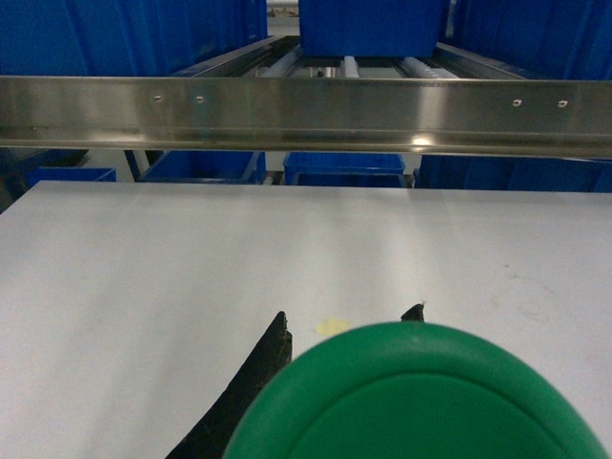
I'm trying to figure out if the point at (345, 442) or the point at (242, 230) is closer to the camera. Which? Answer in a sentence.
When the point at (345, 442) and the point at (242, 230) are compared by distance to the camera, the closer is the point at (345, 442).
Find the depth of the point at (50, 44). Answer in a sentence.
Relative to the camera, the point at (50, 44) sits at a depth of 486 mm.
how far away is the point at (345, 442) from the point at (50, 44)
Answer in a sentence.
The straight-line distance between the point at (50, 44) and the point at (345, 442) is 608 mm.
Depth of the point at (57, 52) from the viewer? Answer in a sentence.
As far as I can tell, the point at (57, 52) is 491 mm from the camera.
